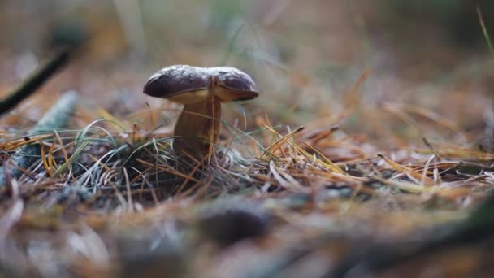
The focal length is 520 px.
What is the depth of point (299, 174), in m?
0.282
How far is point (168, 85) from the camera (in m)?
0.276
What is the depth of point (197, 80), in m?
0.277
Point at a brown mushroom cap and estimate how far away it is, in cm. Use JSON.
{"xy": [200, 84], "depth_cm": 27.7}
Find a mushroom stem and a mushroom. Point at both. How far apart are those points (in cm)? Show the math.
Mushroom stem: at (198, 128), depth ≈ 31.4 cm
Mushroom: at (200, 102), depth ≈ 30.9 cm
Gap in the image plane ≈ 1.5 cm
Depth gap = 31.4 - 30.9 = 0.5 cm
Straight-line distance = sqrt(gap in the image plane^2 + depth gap^2) = sqrt(1.5^2 + 0.5^2) = 1.6 cm
